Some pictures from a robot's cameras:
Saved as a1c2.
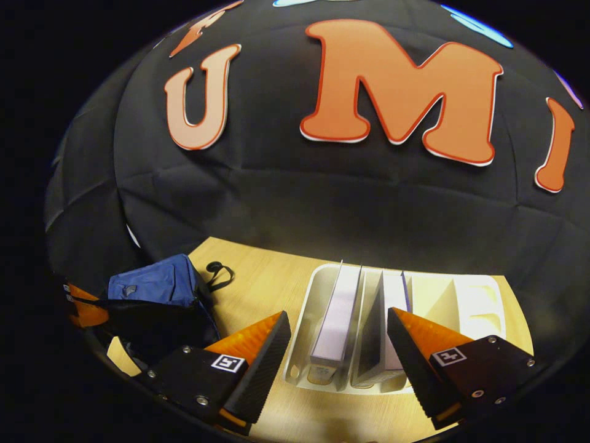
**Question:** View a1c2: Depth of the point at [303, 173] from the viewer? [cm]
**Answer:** 38.2 cm

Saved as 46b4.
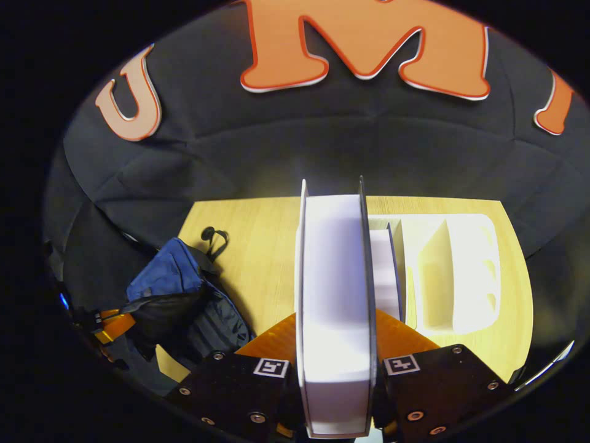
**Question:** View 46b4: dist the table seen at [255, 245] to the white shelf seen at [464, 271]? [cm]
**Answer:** 48.1 cm

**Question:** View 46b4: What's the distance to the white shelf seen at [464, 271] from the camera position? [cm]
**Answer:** 21.1 cm

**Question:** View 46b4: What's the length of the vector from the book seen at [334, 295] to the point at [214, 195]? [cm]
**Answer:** 60.1 cm

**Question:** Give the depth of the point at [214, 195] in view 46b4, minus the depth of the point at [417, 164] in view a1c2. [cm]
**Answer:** 33.0 cm

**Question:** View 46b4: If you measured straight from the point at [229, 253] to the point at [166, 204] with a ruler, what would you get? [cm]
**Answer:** 40.1 cm

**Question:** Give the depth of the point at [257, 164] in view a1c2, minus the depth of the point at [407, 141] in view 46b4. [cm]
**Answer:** 12.0 cm

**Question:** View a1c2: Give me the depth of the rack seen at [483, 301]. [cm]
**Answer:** 18.1 cm

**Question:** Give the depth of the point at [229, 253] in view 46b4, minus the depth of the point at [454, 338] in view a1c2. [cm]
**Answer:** 47.0 cm

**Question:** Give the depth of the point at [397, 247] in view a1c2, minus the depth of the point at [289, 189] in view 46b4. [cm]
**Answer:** -9.1 cm

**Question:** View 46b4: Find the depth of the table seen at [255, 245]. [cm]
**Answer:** 52.2 cm

